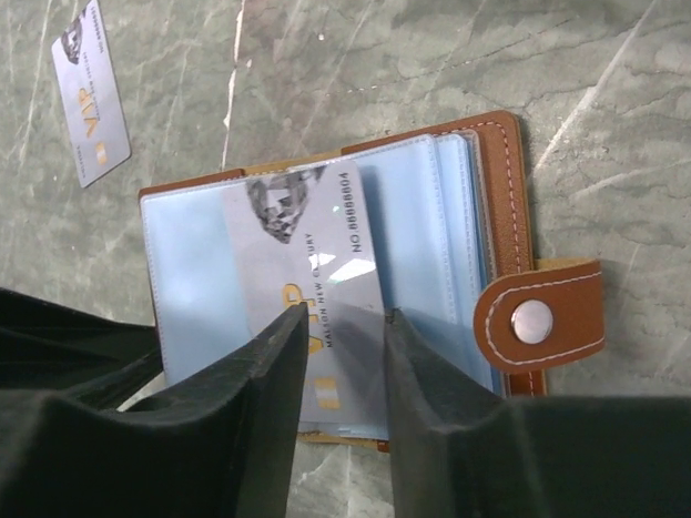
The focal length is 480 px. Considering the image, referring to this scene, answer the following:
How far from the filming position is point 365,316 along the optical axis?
0.489ft

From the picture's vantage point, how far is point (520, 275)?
103 mm

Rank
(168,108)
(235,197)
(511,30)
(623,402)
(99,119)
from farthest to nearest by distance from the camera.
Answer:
(99,119)
(168,108)
(235,197)
(511,30)
(623,402)

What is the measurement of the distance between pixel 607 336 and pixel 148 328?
0.187 m

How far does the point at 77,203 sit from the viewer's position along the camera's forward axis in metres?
0.282

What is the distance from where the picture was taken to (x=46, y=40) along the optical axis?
0.938 ft

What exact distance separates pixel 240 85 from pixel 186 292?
8.5 cm

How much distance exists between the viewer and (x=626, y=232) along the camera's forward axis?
11.8 centimetres

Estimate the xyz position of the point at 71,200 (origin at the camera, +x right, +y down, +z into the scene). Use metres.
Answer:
(-0.160, -0.034, 0.285)

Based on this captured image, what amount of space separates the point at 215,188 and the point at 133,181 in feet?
0.315

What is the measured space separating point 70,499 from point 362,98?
14.6cm

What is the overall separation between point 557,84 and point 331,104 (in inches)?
2.98

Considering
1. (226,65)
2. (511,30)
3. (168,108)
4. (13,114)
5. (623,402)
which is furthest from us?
(13,114)

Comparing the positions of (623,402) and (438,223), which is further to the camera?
(438,223)

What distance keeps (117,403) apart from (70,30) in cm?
20.6

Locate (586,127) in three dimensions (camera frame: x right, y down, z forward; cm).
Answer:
(6.2, -3.4, 12.1)

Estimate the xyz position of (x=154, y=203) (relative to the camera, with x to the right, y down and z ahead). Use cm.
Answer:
(-7.4, -2.1, 18.8)

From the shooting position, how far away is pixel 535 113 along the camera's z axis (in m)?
0.129

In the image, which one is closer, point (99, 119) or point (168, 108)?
point (168, 108)

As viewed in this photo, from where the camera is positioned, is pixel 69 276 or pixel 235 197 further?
pixel 69 276

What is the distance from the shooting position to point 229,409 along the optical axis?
2.73 inches

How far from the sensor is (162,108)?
22.6cm

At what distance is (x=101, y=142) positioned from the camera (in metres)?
0.259
